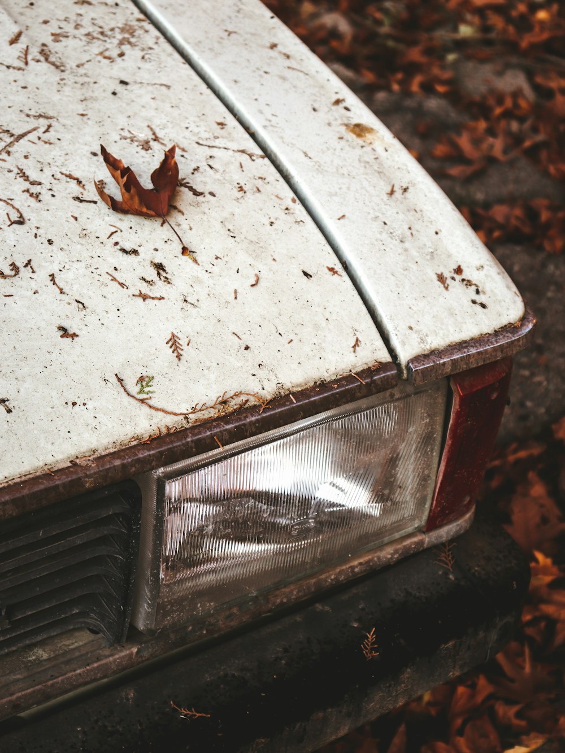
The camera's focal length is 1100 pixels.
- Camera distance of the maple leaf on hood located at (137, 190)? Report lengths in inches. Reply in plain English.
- 33.8 inches or so.
